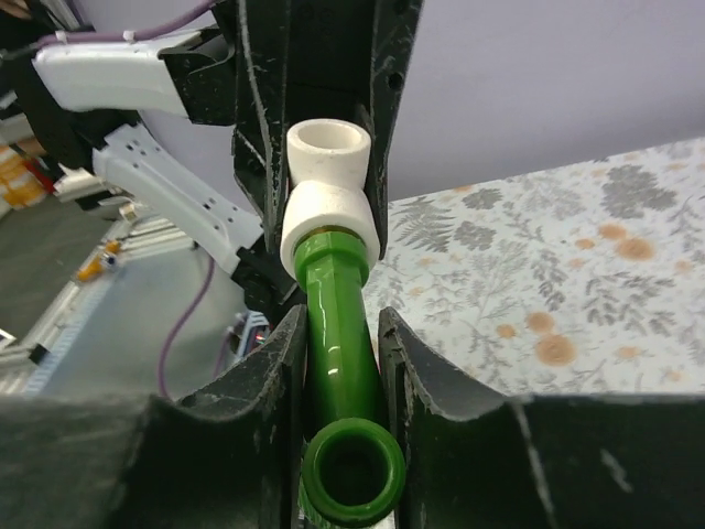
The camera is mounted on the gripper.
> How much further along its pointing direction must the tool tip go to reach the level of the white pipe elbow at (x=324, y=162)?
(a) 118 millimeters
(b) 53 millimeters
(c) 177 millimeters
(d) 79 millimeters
(b) 53 millimeters
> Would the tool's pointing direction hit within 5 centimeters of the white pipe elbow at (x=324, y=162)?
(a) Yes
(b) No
(a) Yes
